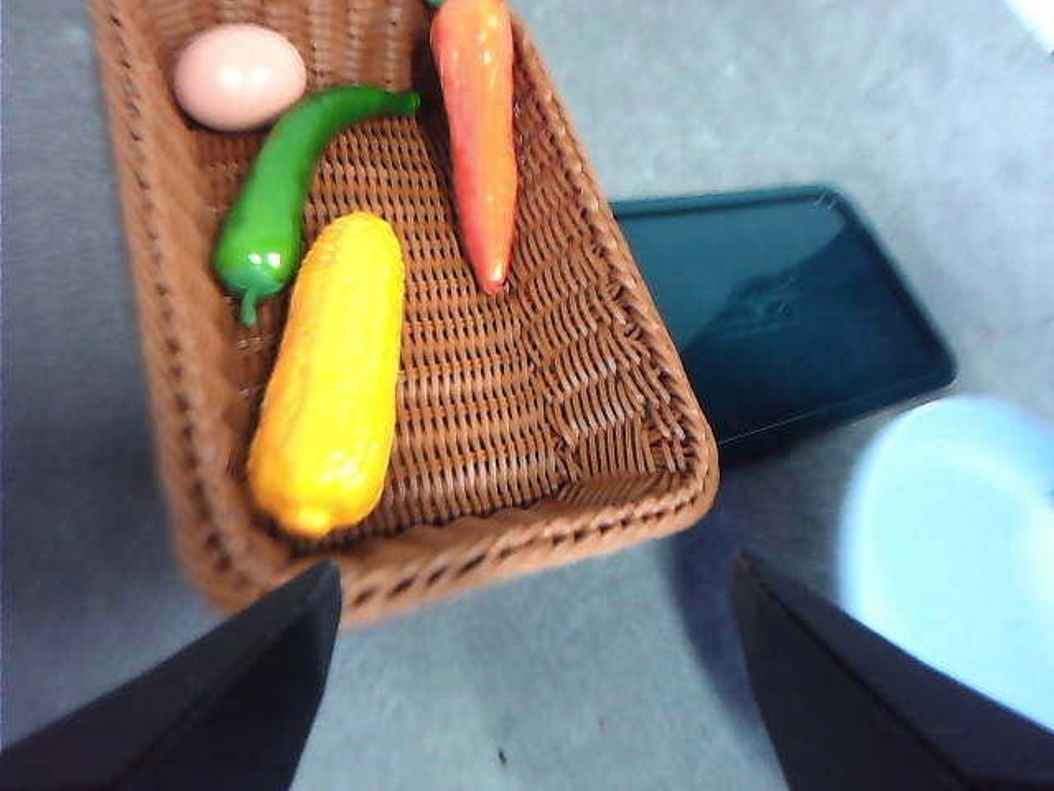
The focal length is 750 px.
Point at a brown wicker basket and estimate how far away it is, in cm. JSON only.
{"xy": [554, 523], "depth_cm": 25.7}
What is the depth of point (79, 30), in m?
0.357
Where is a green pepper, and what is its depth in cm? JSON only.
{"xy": [280, 190], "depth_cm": 30.7}
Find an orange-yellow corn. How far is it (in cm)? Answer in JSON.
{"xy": [330, 369], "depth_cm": 26.1}
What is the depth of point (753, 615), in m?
0.110
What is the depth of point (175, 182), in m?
0.284
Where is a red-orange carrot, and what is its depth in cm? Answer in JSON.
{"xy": [476, 131], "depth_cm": 35.2}
